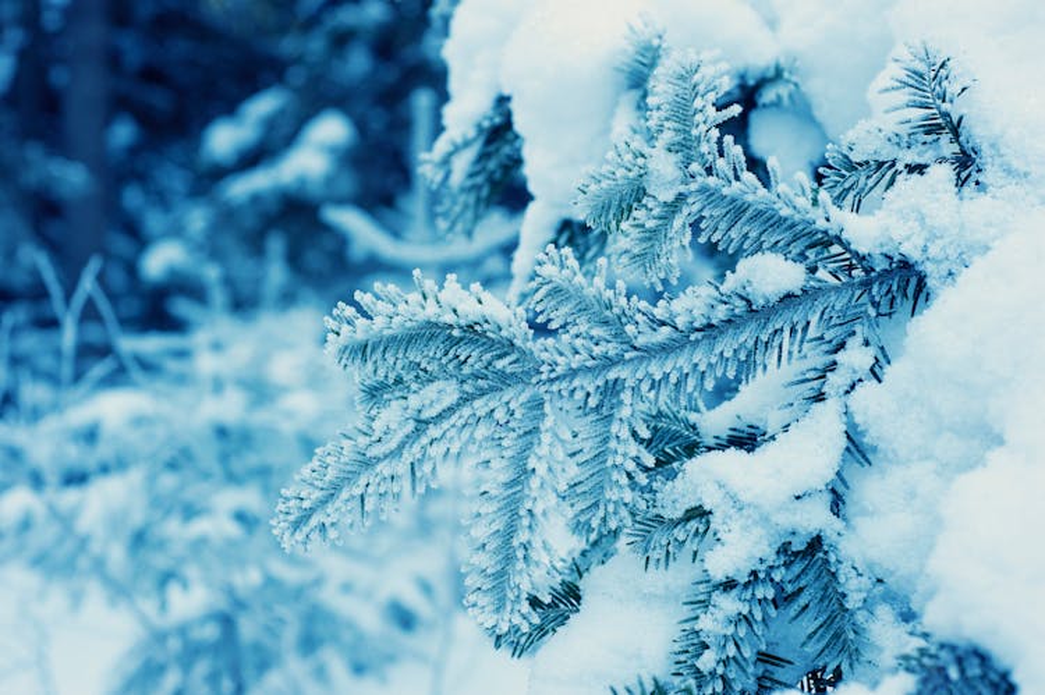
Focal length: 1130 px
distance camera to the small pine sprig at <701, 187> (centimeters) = 56.5
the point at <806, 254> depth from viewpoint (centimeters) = 58.7
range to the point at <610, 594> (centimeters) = 62.6
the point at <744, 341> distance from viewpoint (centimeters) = 56.7
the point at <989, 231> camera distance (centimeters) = 56.0
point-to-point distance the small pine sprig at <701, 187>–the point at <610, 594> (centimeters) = 23.0
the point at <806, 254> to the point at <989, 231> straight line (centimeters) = 8.9
